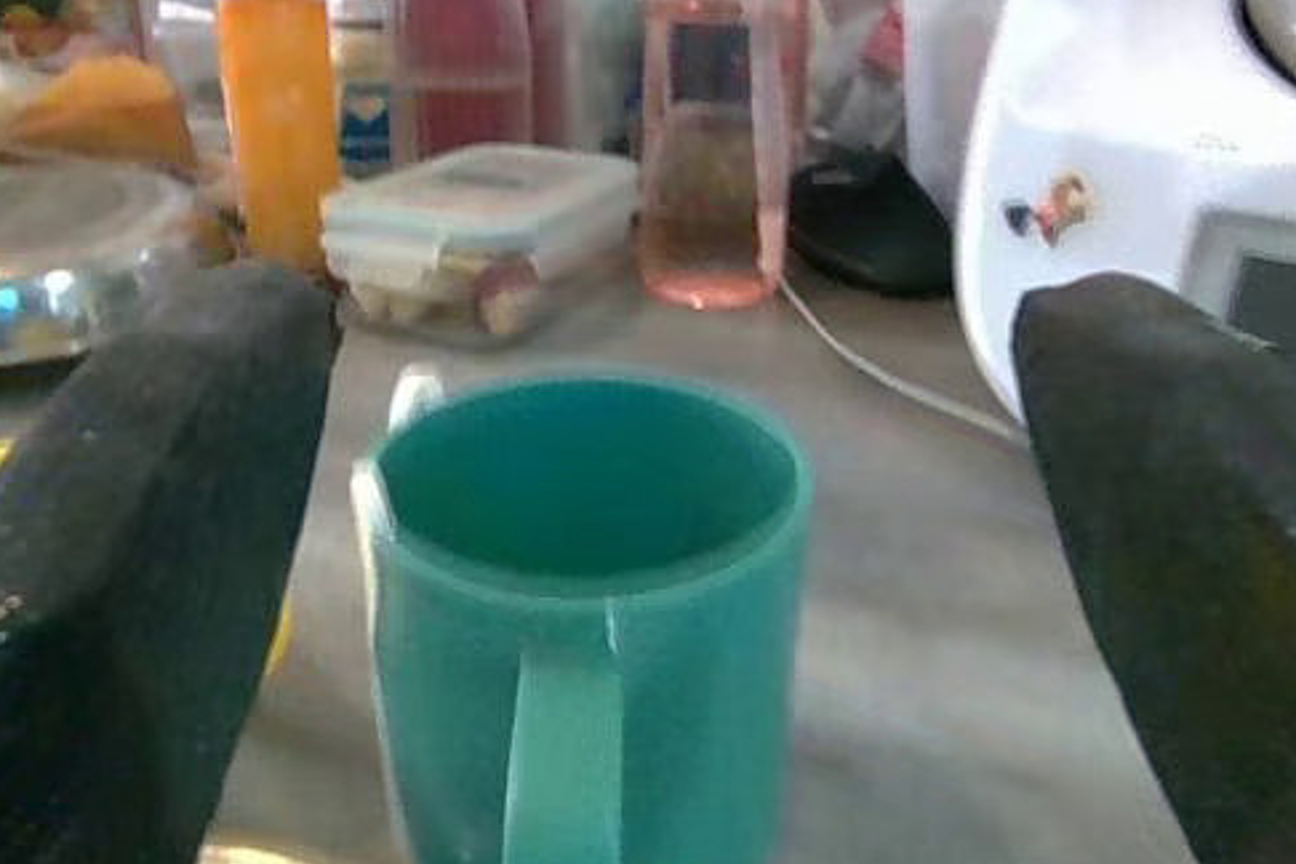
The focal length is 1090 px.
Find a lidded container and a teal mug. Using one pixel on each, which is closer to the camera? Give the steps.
Lidded container: pixel (468, 225), depth: about 47.1 cm
Teal mug: pixel (585, 622), depth: about 15.9 cm
Compare the depths: 15.9 < 47.1
Answer: teal mug
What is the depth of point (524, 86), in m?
0.670
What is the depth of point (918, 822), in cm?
23.5
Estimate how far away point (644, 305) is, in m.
0.548
